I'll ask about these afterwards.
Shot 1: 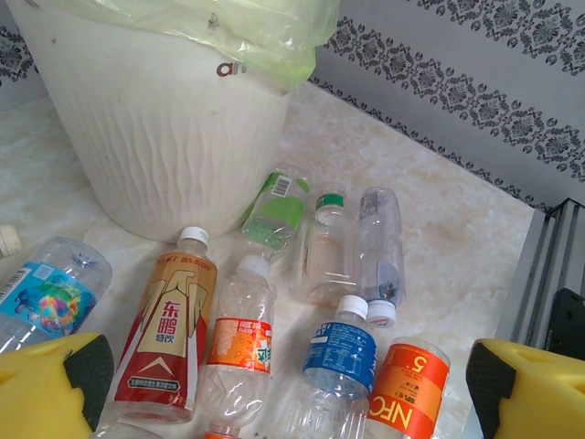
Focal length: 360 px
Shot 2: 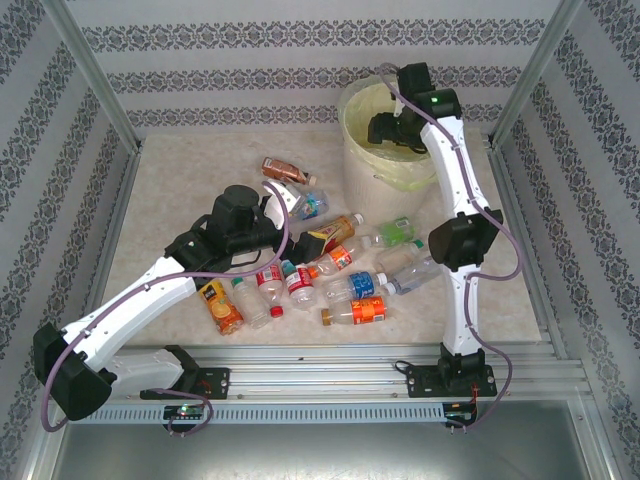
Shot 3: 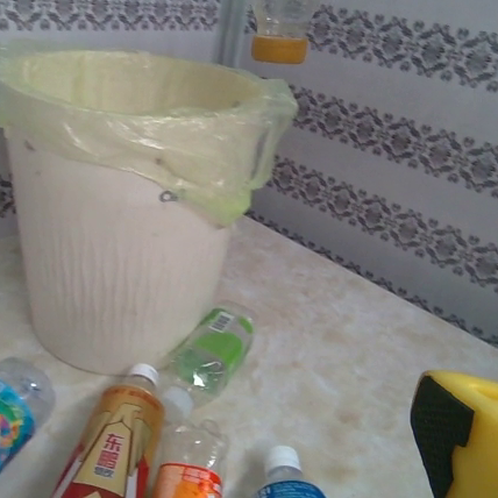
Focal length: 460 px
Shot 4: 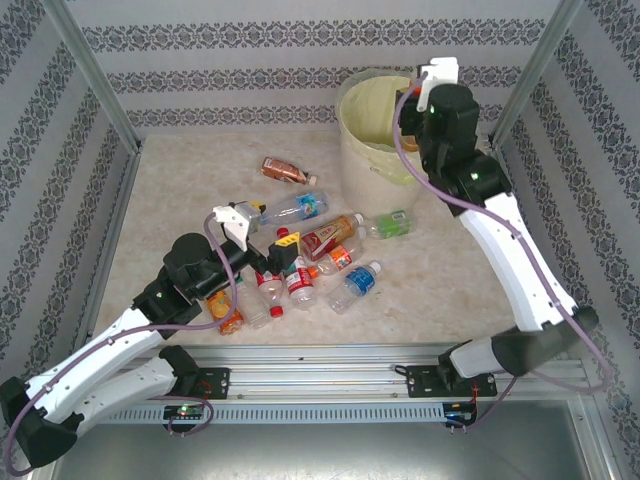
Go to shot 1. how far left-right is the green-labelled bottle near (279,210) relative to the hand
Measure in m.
left: 0.01 m
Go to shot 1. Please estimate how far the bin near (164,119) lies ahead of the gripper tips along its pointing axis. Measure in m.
0.22 m
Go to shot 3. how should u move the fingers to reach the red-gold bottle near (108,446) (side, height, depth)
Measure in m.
left: 0.06 m, down: 0.24 m and forward: 0.17 m
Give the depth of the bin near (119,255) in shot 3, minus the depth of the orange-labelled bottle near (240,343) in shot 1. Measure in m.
0.10 m
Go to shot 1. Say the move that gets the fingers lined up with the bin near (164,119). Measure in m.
left: 0.10 m and up: 0.02 m
